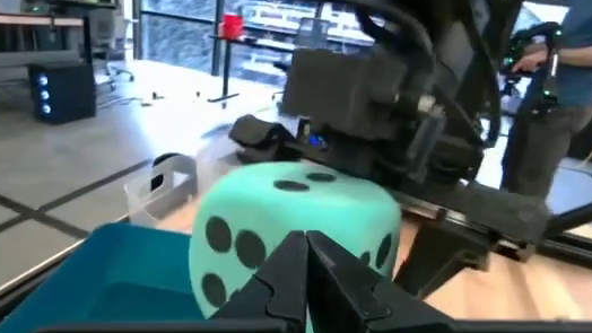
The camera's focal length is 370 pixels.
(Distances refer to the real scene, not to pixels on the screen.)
distance between point (107, 5) and point (51, 182) ... 2.84 m
point (136, 290) camera depth ... 0.36 m
nearer to lens (point (103, 130) / point (51, 182)) ... Point (51, 182)
farther object (point (573, 306) | point (121, 173)) ... Point (121, 173)
lens-to-point (247, 243) distance ... 0.15 m
point (107, 5) distance from lens ... 4.14 m
